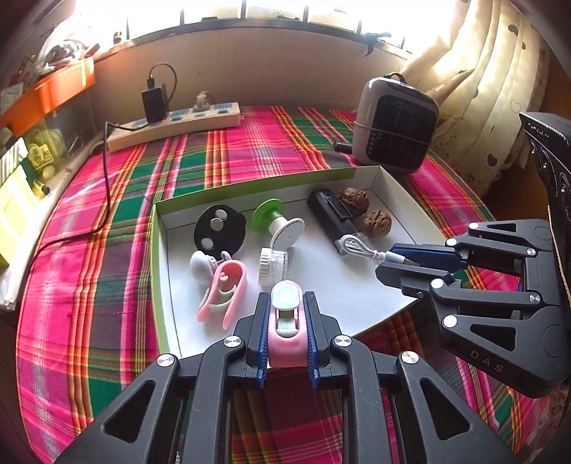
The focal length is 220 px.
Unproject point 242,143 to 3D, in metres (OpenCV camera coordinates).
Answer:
(-0.063, -0.146, 0.295)

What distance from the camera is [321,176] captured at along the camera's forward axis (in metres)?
0.209

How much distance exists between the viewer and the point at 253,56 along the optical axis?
1.169ft

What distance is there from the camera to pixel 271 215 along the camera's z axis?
0.176 meters

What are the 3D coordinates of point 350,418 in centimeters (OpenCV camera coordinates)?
(1.8, 4.9, 4.5)

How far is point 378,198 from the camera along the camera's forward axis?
0.795ft

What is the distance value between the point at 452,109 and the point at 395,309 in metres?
0.634

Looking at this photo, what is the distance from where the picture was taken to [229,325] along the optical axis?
134 mm

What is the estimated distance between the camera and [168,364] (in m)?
0.062

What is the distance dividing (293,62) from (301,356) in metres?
0.549

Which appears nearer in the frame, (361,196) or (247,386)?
(247,386)

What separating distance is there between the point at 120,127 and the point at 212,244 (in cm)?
36.2

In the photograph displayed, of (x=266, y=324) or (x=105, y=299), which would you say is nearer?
(x=266, y=324)

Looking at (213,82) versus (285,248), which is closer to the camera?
(285,248)

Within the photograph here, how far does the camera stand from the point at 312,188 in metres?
0.216

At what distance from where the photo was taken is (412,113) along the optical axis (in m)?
0.212

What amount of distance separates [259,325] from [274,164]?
0.725 ft

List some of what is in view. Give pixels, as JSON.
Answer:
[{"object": "window", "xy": [249, 6]}]
